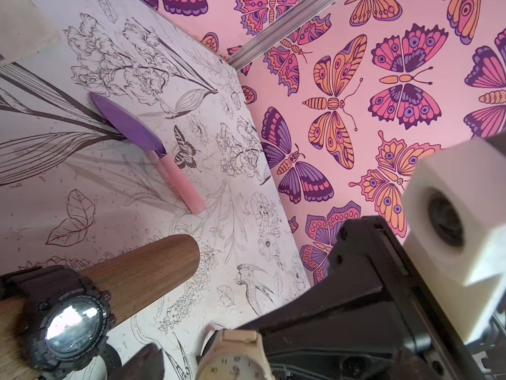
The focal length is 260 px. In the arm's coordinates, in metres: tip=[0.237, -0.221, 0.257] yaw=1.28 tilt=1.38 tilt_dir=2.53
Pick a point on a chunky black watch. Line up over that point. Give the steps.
Chunky black watch: at (65, 322)
Going straight down, the gripper lands at: (248, 365)
Gap right in the picture ≈ -0.018 m
Gap up in the picture ≈ 0.037 m
Picture right, in the arm's axes = (cos(yaw), sin(yaw)) = (cos(1.28), sin(1.28)) = (0.287, 0.958)
Picture up, in the arm's axes = (-sin(yaw), cos(yaw)) = (-0.958, 0.287)
Move = gap right · picture right + gap up · picture up = -0.018 · (0.287, 0.958) + 0.037 · (-0.958, 0.287) = (-0.041, -0.007) m
Goal = tip + move = (0.237, -0.221) + (-0.041, -0.007) = (0.196, -0.228) m
Length of the move = √((-0.041)² + (-0.007)²) = 0.042 m
Lined up to begin with (within 0.02 m)? 0.042 ≥ 0.02, so no
